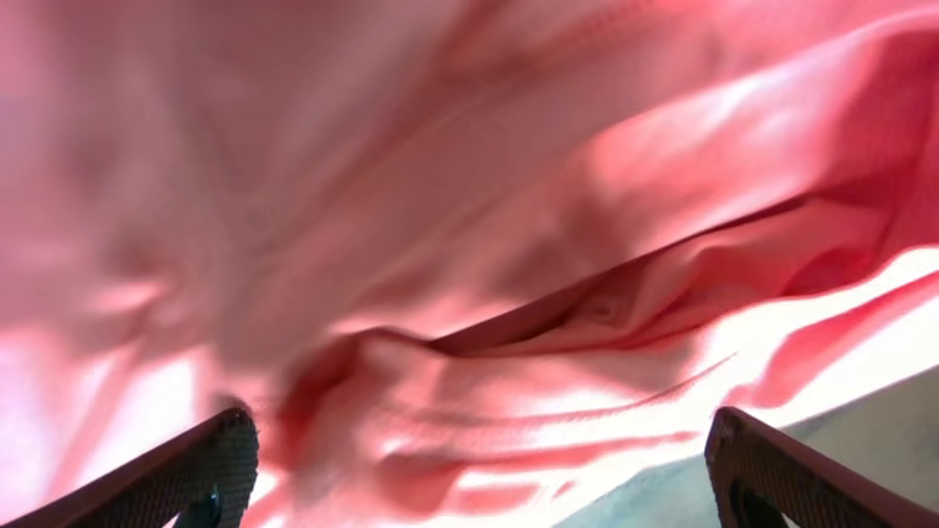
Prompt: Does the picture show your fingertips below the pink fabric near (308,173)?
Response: yes

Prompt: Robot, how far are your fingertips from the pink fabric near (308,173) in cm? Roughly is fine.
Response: around 7 cm

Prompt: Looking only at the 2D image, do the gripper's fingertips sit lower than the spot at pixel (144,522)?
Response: no

